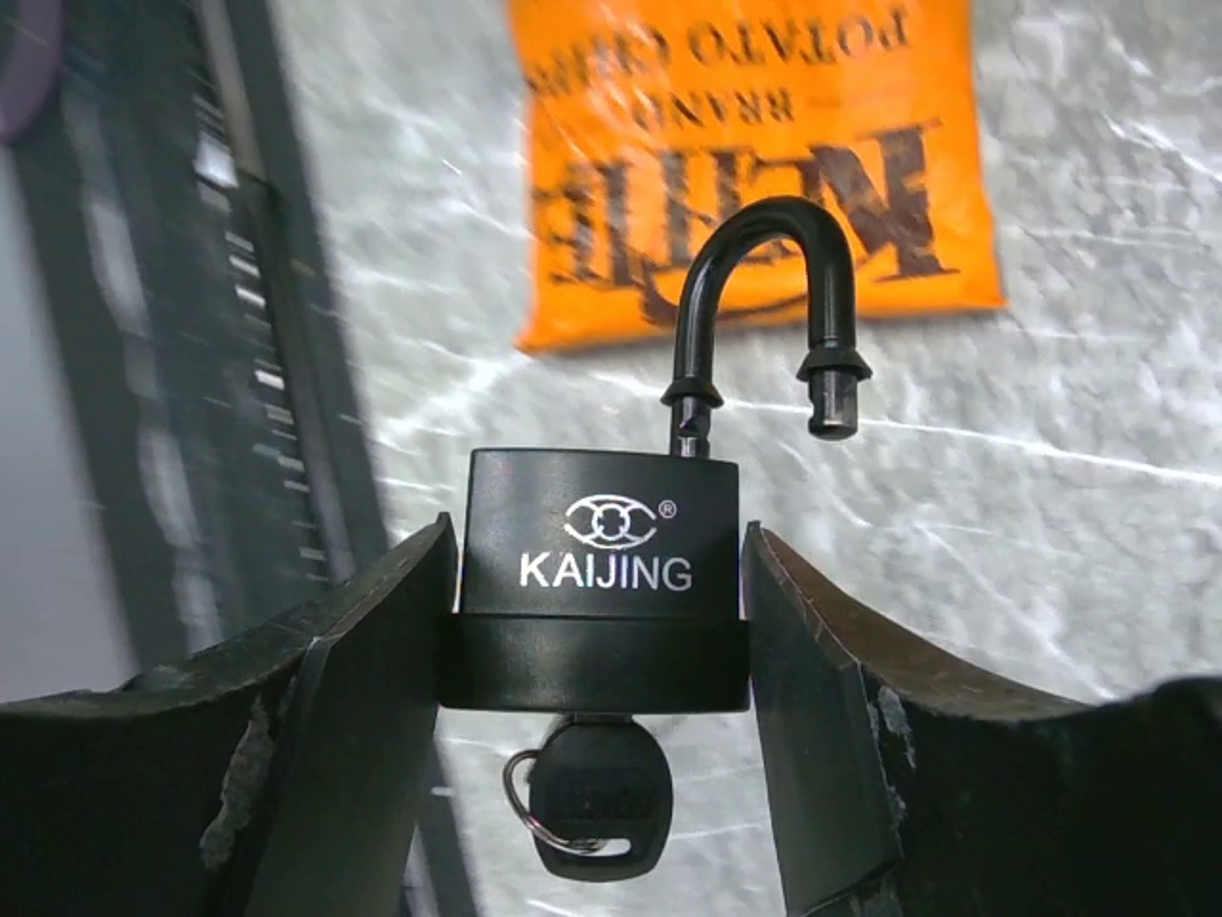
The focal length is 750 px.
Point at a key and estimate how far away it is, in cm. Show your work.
Position in the image: (596, 809)
Edges: (589, 717), (589, 881)
Apparent span = 881 - 717 = 164 px
Actual span: about 3.1 cm
Depth = focal length * actual span / apparent span = 750 * 3.1 / 164 = 14.2 cm
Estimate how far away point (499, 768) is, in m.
0.321
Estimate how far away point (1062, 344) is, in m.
0.260
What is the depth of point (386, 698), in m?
0.101
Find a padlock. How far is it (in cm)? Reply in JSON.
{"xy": [602, 575], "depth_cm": 13.4}
